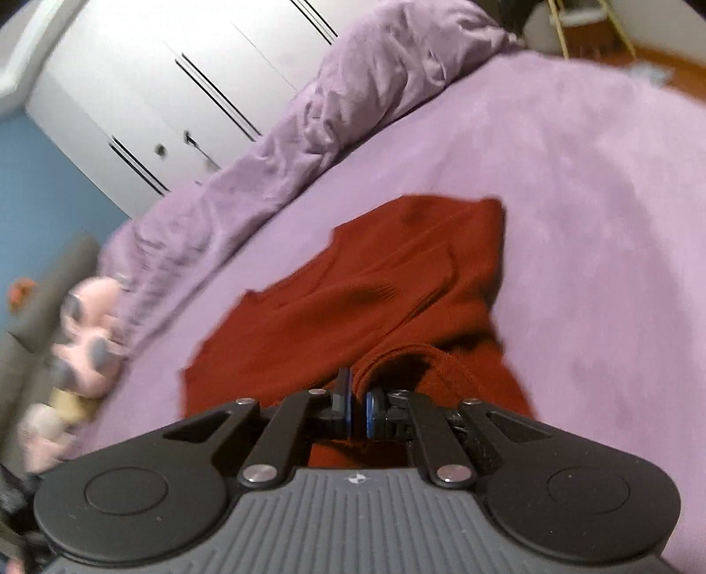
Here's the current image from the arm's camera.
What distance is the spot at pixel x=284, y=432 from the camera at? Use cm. 7
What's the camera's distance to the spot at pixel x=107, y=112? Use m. 1.56
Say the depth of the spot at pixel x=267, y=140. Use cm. 66
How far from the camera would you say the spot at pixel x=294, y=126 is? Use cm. 62
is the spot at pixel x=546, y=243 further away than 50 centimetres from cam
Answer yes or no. No
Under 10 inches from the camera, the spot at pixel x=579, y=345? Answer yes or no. Yes
